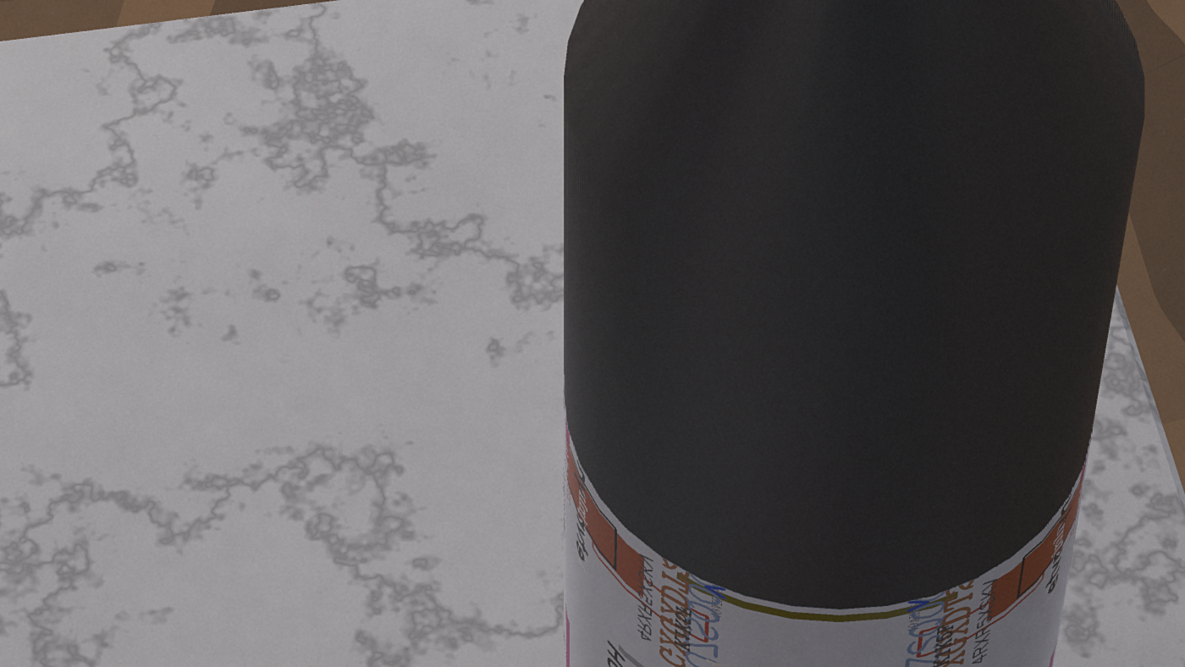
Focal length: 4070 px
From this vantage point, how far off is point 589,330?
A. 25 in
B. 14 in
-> A
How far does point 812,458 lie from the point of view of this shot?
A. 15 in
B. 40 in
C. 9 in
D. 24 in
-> D
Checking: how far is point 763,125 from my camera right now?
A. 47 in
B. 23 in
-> B
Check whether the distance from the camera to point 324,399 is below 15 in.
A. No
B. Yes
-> A
